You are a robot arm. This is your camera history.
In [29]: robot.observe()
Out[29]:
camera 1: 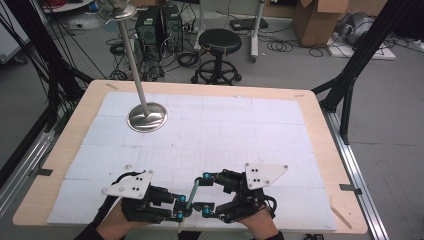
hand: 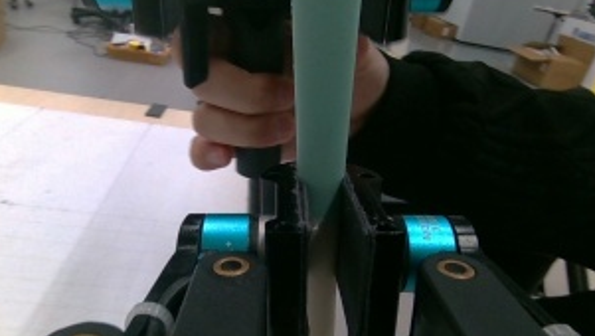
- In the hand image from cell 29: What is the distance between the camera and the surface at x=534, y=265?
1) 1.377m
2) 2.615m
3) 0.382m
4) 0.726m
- 3)
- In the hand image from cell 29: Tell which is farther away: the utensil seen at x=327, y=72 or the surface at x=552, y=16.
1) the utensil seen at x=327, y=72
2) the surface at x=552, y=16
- 2)
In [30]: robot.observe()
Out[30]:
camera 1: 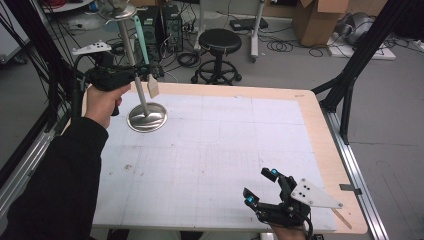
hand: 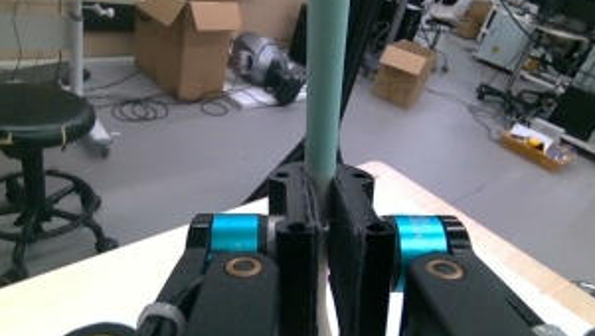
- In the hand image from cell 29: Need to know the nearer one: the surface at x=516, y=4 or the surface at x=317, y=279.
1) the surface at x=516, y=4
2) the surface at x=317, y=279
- 2)
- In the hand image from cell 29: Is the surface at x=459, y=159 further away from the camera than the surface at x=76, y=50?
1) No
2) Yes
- 1)
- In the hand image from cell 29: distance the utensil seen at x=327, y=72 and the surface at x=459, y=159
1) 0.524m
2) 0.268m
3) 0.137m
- 2)
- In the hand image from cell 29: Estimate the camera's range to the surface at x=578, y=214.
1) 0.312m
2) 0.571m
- 1)
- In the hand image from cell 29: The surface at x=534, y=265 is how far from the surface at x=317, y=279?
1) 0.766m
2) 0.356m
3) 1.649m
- 2)
